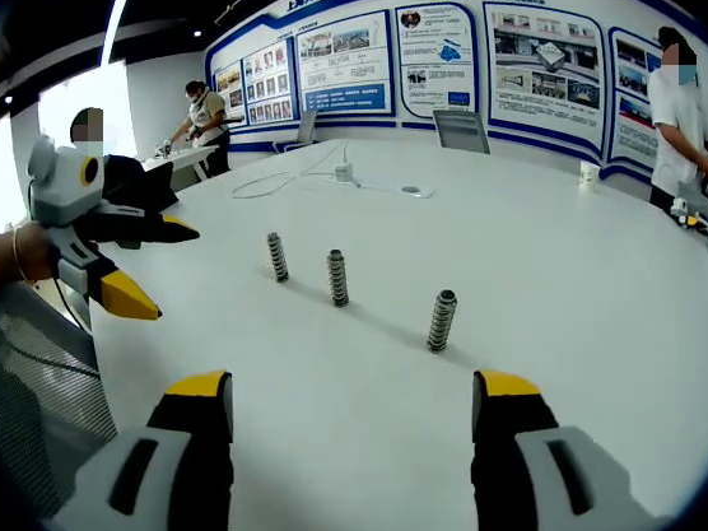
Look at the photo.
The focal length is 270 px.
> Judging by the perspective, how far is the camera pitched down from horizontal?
34°
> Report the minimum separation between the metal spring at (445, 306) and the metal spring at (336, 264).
3.5 inches
